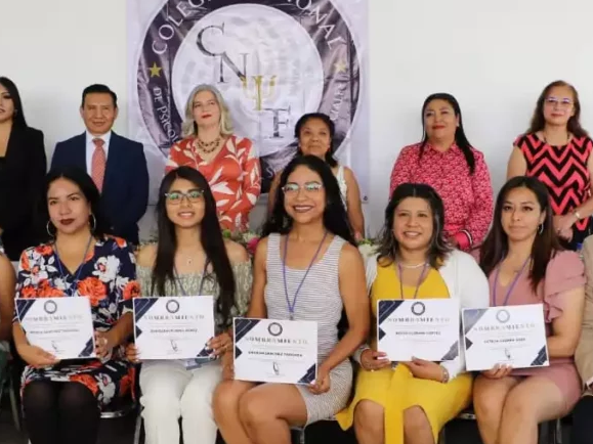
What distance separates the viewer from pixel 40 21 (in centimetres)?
472

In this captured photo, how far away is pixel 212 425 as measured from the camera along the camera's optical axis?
8.95ft

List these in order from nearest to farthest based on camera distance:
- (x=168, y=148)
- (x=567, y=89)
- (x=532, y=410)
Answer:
(x=532, y=410)
(x=567, y=89)
(x=168, y=148)

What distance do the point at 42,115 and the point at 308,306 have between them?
109 inches

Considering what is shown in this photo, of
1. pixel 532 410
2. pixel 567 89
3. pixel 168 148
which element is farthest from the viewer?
pixel 168 148

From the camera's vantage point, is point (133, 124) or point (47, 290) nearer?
point (47, 290)

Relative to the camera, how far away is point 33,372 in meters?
2.83

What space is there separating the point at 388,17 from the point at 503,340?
8.27 ft

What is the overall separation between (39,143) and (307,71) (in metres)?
1.65

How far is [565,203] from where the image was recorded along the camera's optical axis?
151 inches

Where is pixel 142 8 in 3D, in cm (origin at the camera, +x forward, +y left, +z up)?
(461, 97, 135)

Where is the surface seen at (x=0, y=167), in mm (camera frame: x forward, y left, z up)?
(4066, 1640, 304)

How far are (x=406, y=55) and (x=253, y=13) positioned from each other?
38.8 inches

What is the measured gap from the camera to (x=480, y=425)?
268 cm

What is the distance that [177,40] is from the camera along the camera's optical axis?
15.0 feet

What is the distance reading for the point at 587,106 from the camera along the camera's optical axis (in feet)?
14.7

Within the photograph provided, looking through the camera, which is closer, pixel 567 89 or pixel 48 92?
pixel 567 89

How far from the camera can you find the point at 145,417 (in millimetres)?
2747

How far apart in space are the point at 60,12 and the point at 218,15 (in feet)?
3.43

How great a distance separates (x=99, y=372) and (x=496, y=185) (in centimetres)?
280

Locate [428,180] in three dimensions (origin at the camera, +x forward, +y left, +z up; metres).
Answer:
(3.87, -0.70, 0.22)

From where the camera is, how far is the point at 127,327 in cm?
300

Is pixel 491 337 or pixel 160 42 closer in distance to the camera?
pixel 491 337
